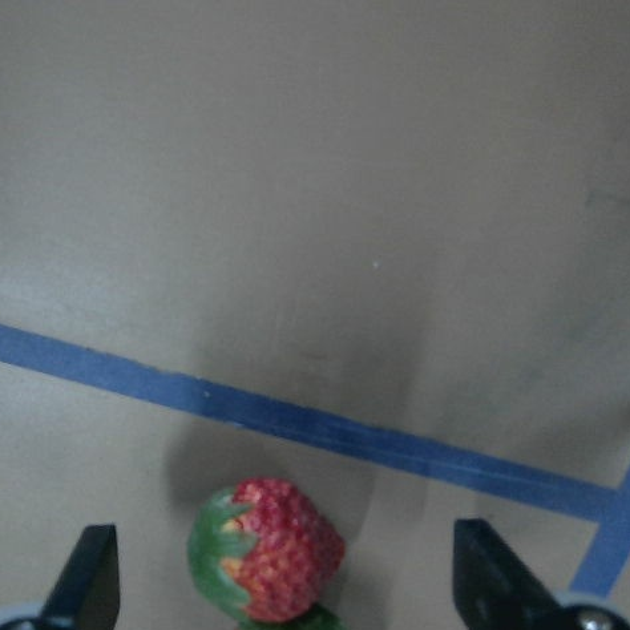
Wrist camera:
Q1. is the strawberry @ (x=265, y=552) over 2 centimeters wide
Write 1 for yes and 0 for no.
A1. 1

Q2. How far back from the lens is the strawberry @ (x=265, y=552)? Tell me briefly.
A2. Roughly 13.4 centimeters.

